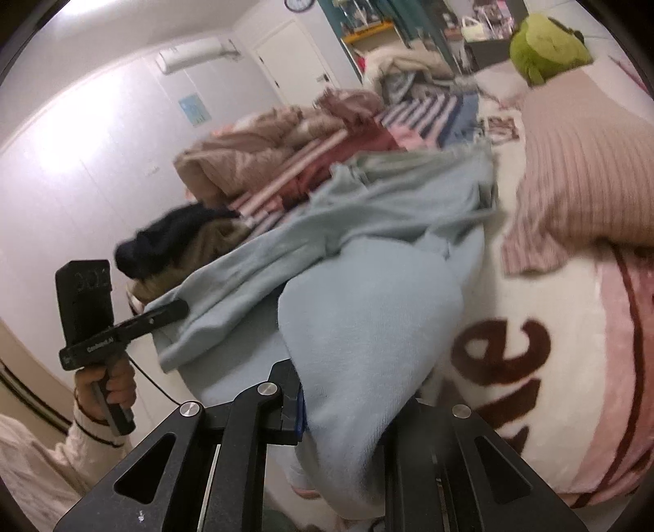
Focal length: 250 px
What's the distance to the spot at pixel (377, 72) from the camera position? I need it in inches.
around 50.8 inches
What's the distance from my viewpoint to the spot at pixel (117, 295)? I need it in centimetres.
around 174.1 centimetres
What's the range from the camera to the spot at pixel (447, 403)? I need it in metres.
around 0.137 metres
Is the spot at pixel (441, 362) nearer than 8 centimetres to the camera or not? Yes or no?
no
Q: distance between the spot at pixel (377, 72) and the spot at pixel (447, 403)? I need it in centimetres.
around 193.4 centimetres
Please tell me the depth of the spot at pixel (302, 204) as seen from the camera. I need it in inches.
around 20.2 inches
